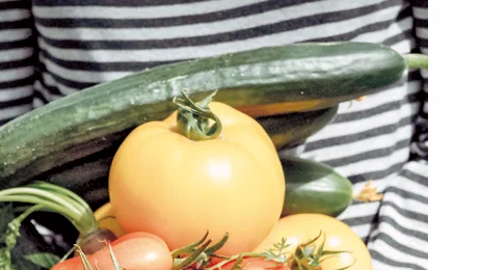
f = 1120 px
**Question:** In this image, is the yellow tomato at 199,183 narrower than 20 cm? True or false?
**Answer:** True.

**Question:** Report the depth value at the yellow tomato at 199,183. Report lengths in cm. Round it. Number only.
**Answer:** 59

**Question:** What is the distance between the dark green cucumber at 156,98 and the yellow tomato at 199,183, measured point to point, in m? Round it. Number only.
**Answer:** 0.08

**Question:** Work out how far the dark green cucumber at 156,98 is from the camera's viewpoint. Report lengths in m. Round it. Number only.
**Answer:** 0.65

